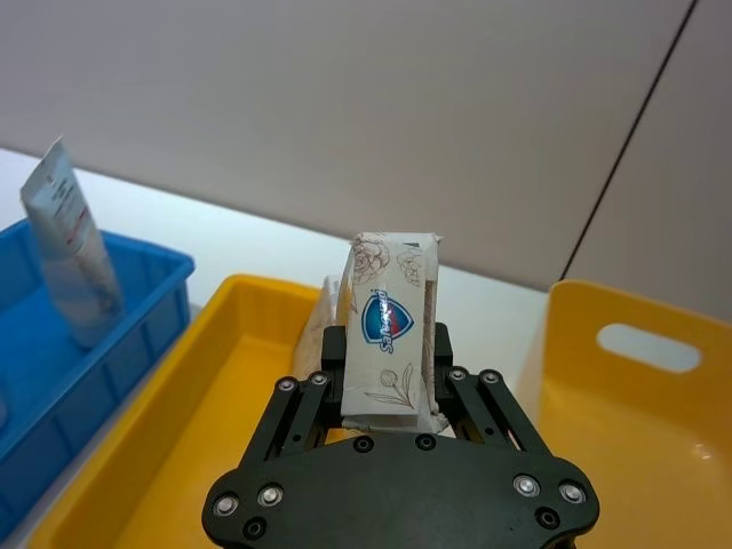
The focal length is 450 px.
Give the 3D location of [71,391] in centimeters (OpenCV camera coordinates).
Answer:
(-18.8, 7.5, 28.2)

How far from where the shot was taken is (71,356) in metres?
0.379

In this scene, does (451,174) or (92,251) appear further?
(451,174)

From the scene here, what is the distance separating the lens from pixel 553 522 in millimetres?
101

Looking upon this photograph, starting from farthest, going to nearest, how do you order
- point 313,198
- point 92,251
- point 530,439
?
point 313,198
point 92,251
point 530,439

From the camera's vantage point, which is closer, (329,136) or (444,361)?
(444,361)

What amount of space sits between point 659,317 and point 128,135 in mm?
625

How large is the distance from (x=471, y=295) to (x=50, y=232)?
0.407m

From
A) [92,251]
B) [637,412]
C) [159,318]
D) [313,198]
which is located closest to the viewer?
[92,251]

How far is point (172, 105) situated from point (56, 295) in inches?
11.56

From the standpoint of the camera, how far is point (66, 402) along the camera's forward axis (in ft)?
0.935

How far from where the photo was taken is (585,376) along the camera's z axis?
1.366 feet

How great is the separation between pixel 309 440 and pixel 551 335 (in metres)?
0.325

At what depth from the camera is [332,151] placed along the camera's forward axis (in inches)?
20.40

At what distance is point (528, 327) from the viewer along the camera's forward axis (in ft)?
1.641

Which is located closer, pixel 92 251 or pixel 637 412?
pixel 92 251

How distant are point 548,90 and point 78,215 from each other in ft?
1.335

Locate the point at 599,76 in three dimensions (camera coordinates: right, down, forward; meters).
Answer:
(0.207, -0.177, 0.397)

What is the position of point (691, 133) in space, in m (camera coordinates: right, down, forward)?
(0.300, -0.131, 0.414)

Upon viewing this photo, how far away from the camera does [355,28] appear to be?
433 millimetres

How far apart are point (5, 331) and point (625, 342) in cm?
61.0

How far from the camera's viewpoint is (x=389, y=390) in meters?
0.144

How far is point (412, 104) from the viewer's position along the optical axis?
1.519ft
